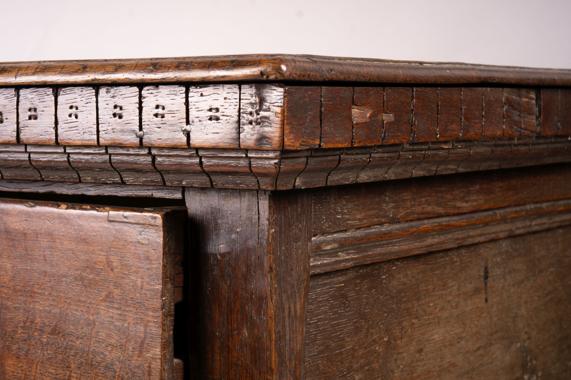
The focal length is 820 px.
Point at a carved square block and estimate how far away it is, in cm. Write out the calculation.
Position in the image: (214, 115)
Opposite edges: (213, 84), (215, 147)
Size in the image = sqrt((215 - 213)**2 + (147 - 84)**2) = 63 px
Real size ~ 4.3 cm
Distance = focal length * real size / size in the image = 820 * 4.3 / 63 = 56.0 cm
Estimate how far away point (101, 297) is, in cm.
62.1
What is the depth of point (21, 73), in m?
0.627
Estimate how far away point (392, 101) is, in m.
0.624
